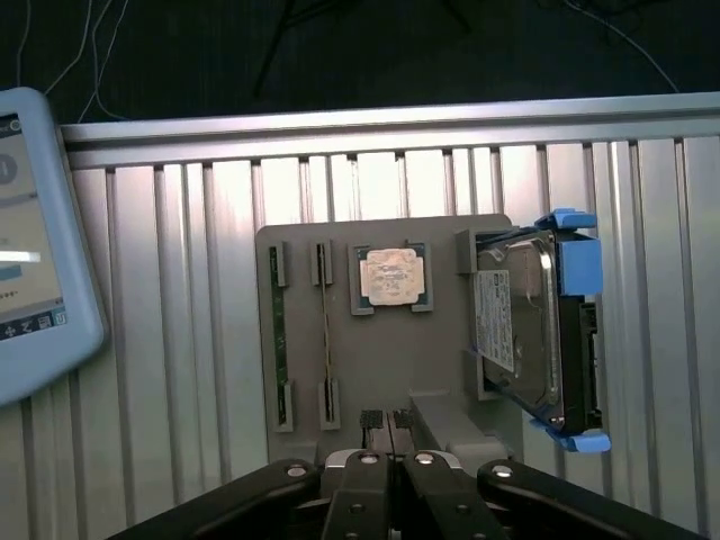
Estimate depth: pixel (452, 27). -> 119.3 cm
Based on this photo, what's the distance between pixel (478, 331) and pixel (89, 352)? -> 28.9 cm
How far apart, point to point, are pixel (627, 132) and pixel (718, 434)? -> 26.8 cm
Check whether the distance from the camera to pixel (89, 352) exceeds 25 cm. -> Yes
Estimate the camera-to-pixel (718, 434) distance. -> 37.1 cm
